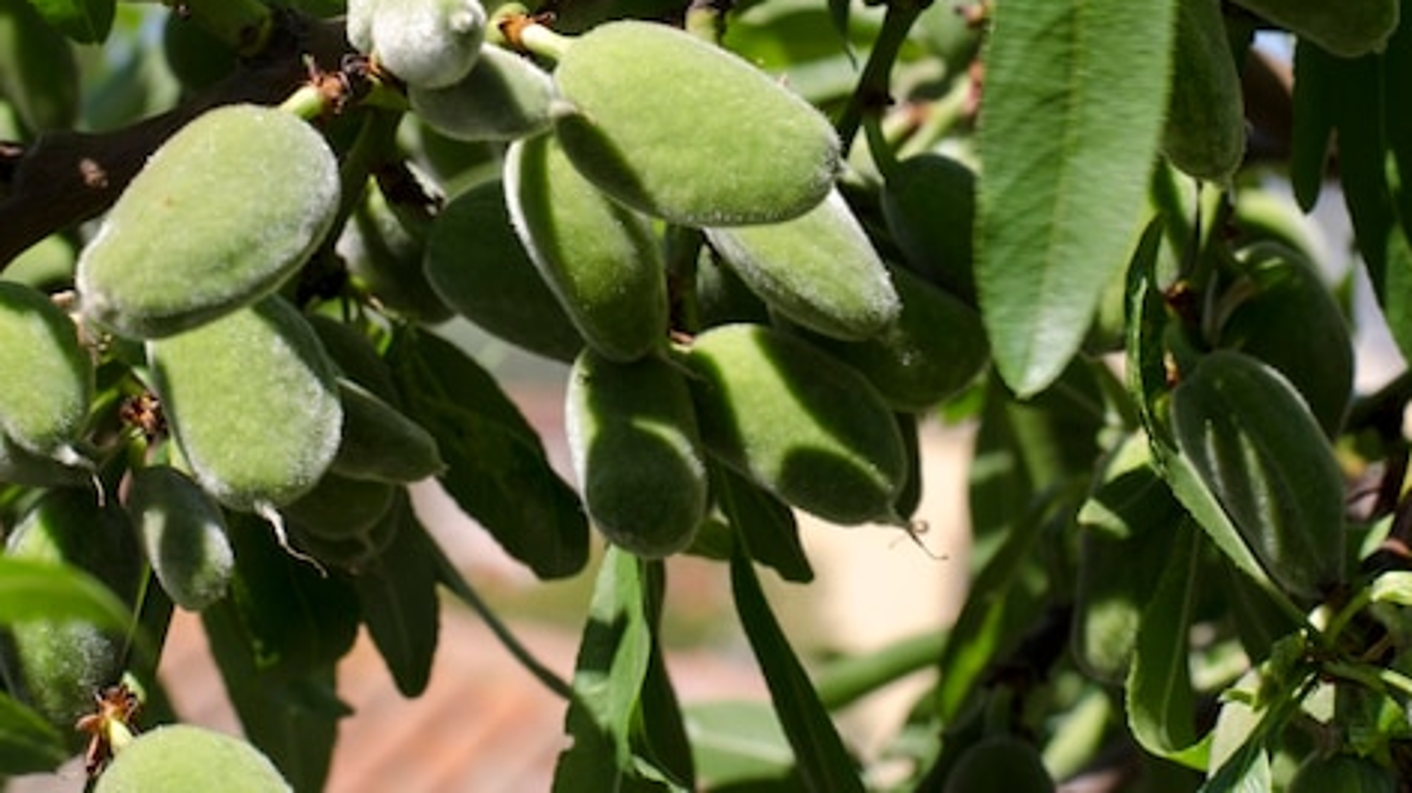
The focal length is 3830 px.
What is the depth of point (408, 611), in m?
0.59
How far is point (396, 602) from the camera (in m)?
0.59
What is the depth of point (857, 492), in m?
0.50
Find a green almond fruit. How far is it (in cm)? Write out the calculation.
Location: (689, 130)
Edge pixels: (554, 73), (833, 187)
Size in the image = √((833 - 554)² + (187 - 73)²) = 301 px
Real size ≈ 3.6 cm
Distance from the camera = focal length × real size / size in the image = 3830 × 3.6 / 301 = 45.8 cm
